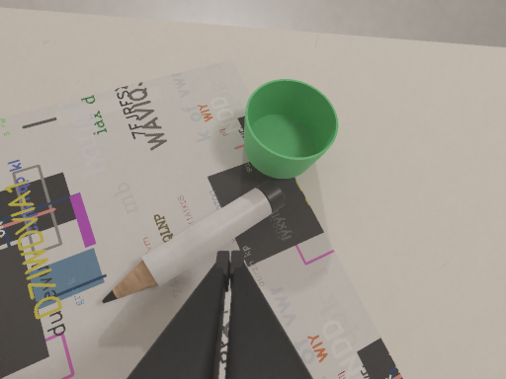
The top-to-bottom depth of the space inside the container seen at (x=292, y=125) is 31 mm.
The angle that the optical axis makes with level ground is 66°.
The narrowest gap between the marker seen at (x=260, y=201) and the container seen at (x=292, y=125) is 7 mm.
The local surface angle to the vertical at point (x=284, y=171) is 7°.
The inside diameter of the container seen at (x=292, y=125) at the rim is 54 mm.
